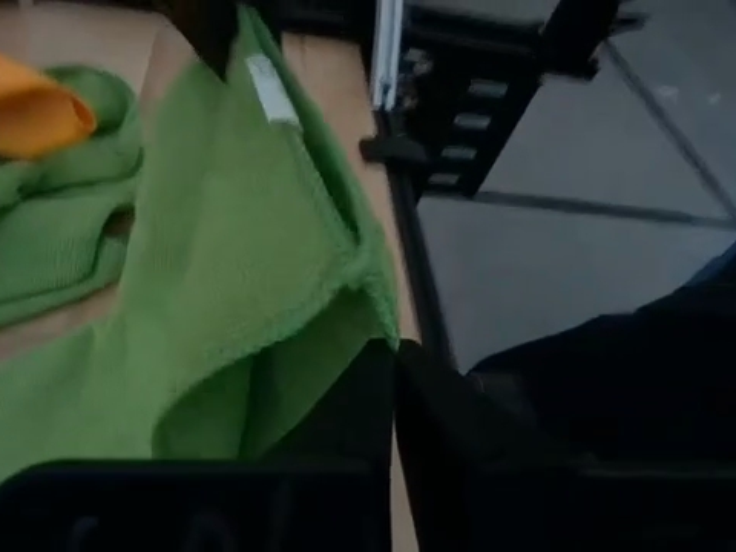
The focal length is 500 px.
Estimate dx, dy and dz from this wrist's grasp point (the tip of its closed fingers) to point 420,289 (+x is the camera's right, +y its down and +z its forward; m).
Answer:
(0.029, -0.011, 0.233)

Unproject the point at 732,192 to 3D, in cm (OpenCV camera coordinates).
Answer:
(163.6, -37.5, 227.1)

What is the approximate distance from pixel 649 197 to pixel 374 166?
6.761ft

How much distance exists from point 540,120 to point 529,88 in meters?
1.83

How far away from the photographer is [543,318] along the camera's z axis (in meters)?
1.52

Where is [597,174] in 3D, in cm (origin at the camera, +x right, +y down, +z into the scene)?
(95.6, -42.6, 210.3)

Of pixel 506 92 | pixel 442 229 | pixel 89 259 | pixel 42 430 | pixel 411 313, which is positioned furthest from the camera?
pixel 442 229

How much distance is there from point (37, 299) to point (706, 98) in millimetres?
3468

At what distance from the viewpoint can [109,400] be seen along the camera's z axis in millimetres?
238

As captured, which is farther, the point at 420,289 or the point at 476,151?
the point at 476,151

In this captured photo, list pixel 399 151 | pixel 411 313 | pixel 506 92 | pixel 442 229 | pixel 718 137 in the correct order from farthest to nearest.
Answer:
pixel 718 137 → pixel 442 229 → pixel 506 92 → pixel 399 151 → pixel 411 313

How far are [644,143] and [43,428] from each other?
8.757ft

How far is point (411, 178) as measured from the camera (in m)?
0.42

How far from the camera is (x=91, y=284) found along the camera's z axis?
272 mm

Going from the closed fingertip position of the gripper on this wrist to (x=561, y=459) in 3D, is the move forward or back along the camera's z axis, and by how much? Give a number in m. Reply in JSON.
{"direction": "back", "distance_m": 0.050}

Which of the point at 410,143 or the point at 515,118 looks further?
the point at 515,118

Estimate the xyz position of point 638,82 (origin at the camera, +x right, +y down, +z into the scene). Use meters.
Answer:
(1.486, -1.067, 2.769)

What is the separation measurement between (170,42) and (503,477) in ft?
1.65

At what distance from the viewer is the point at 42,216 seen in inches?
10.48

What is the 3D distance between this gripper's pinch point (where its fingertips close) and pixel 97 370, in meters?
0.20

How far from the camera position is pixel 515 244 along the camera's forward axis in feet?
5.59

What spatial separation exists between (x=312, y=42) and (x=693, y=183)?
2.31 m

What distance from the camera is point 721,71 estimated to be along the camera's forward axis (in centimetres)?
312.7

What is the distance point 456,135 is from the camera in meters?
0.63

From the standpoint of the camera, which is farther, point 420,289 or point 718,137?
point 718,137

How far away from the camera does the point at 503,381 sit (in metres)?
0.25

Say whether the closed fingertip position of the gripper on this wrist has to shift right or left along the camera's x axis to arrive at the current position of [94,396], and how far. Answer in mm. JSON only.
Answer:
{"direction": "left", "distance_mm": 142}
